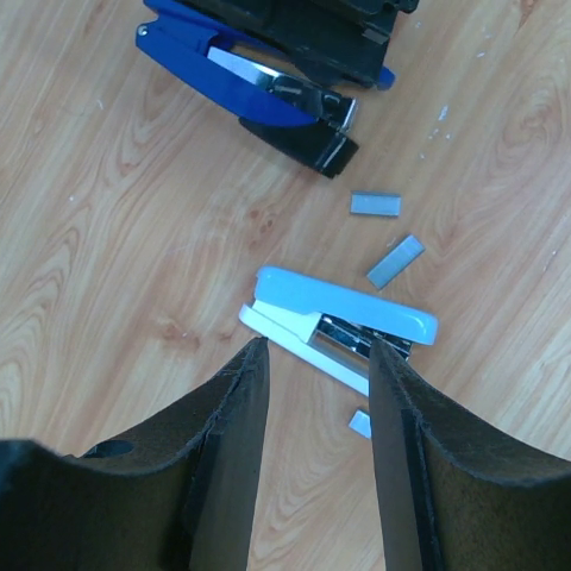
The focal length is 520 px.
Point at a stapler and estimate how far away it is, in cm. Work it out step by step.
Location: (325, 320)
Endpoints: (317, 367), (353, 291)
Apparent span = √((353 - 317)² + (367 - 291)²) = 84 px
Real span ≈ 4.6 cm
Distance = focal length · real span / apparent span = 520 · 4.6 / 84 = 28.5 cm
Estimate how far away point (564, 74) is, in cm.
28.2
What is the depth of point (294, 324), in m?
0.284
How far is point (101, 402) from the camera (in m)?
0.338
